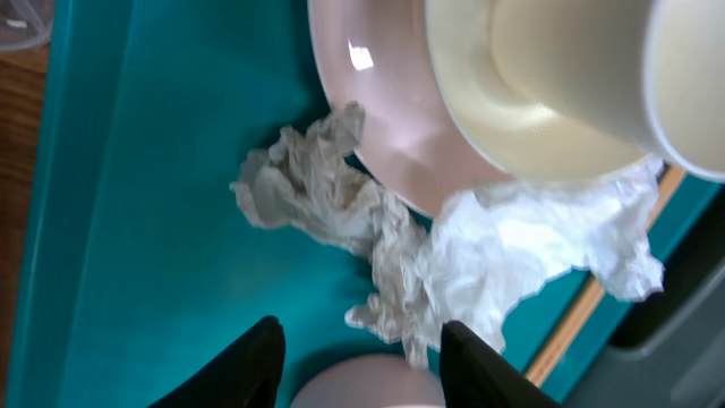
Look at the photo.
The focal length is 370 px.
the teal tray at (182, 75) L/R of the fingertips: left
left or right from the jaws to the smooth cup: right
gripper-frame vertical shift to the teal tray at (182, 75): 5.5 centimetres up
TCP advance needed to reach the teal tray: 7.8 centimetres
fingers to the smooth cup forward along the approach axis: 1.6 centimetres
